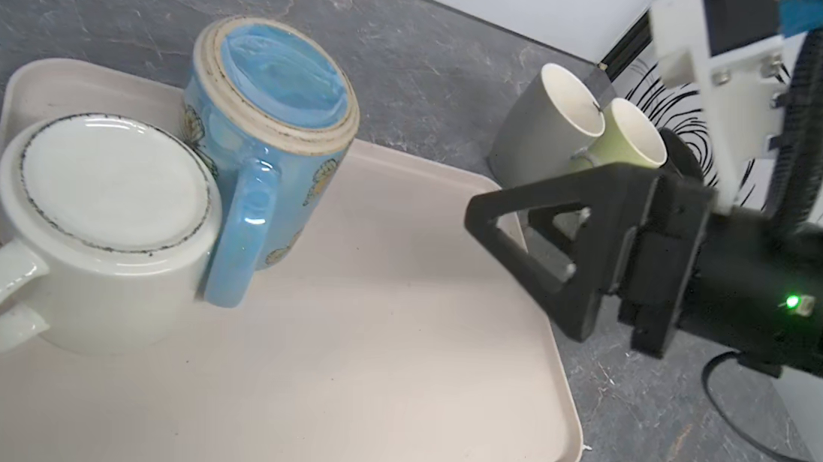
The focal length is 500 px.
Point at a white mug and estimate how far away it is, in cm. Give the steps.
Position in the image: (107, 205)
Edge pixels: (52, 343), (140, 122)
Size in the image = sqrt((140 - 52)^2 + (343 - 122)^2) = 238 px
Physical size: about 10.7 cm
Distance from the camera = focal length * physical size / size in the image = 500 * 10.7 / 238 = 22.5 cm
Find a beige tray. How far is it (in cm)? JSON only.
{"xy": [378, 385], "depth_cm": 34.0}
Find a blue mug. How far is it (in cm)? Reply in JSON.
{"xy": [272, 114], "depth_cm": 24.1}
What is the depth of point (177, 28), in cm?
38.4
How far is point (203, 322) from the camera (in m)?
0.295
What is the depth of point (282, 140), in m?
0.243
